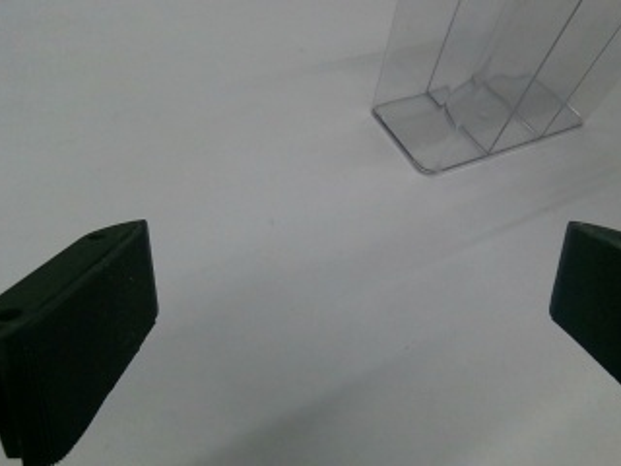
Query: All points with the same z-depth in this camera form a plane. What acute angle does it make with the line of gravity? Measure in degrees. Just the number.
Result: 55
